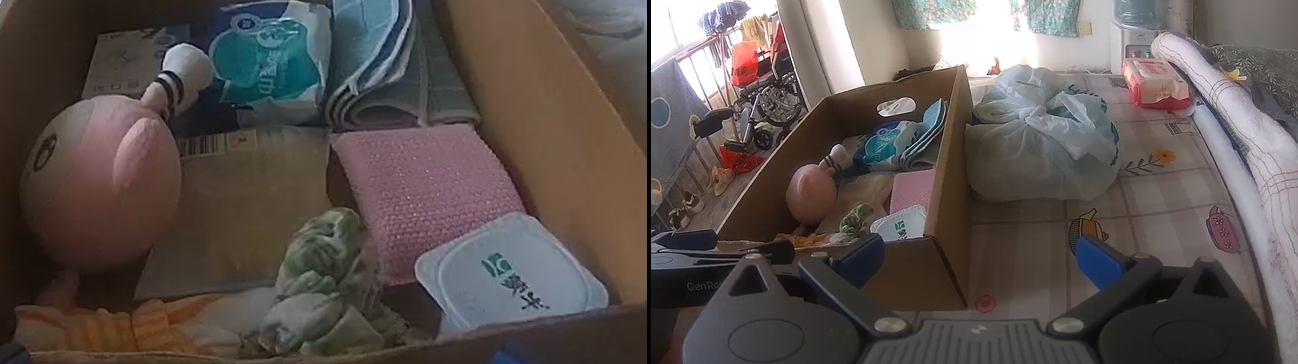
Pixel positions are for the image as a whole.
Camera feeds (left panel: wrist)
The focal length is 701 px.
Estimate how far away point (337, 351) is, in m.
0.266
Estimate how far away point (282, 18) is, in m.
0.465
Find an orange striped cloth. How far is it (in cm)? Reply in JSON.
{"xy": [105, 327], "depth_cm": 28.5}
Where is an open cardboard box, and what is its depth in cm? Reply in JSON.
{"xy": [564, 74], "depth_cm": 30.5}
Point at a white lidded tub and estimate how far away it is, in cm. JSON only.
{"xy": [508, 286], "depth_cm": 26.9}
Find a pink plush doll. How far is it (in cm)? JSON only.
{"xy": [101, 186], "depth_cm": 30.6}
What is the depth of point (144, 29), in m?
0.526
